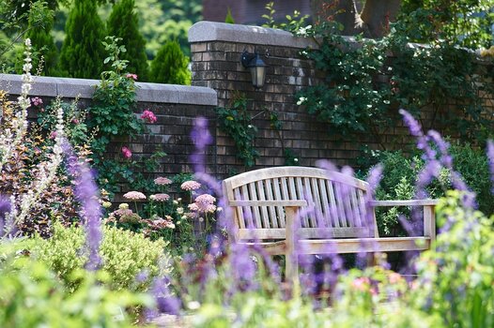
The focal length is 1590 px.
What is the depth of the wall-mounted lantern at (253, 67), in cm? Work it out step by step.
Edges: (245, 51), (263, 86)
Real size ~ 36.3 cm
Apparent size = sqrt((263 - 245)**2 + (86 - 51)**2) = 39 px
Distance = focal length * real size / apparent size = 1590 * 36.3 / 39 = 1479.9 cm
